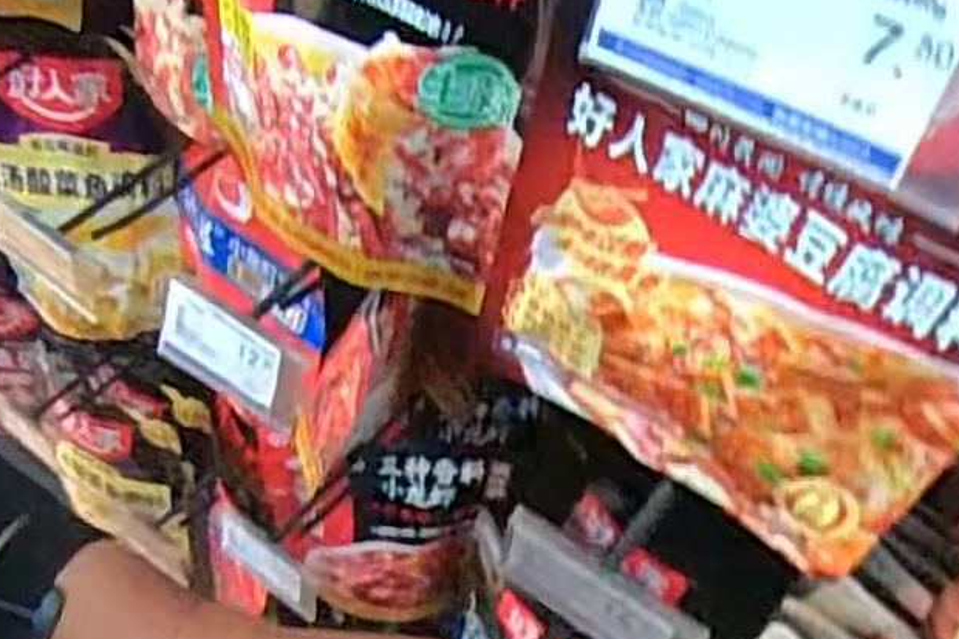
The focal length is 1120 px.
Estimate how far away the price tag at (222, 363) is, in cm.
49.7
